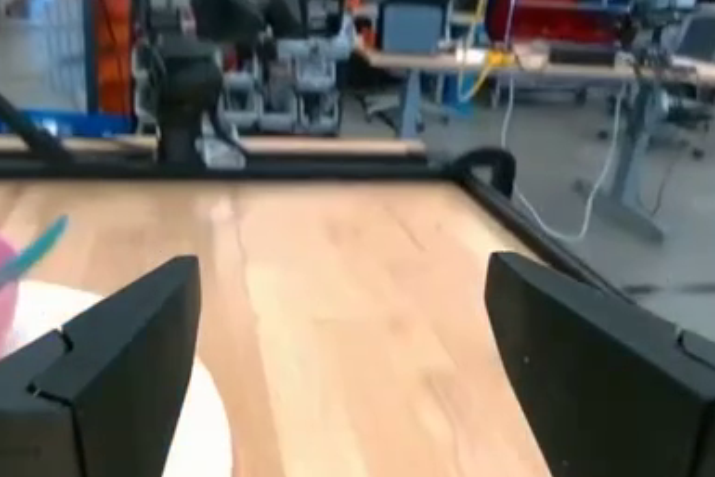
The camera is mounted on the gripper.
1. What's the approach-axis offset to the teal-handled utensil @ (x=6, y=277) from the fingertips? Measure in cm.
Roughly 22.8 centimetres.
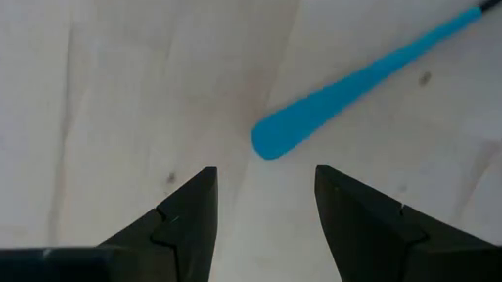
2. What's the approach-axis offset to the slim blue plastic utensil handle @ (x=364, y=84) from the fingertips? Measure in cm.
Roughly 2.7 centimetres.
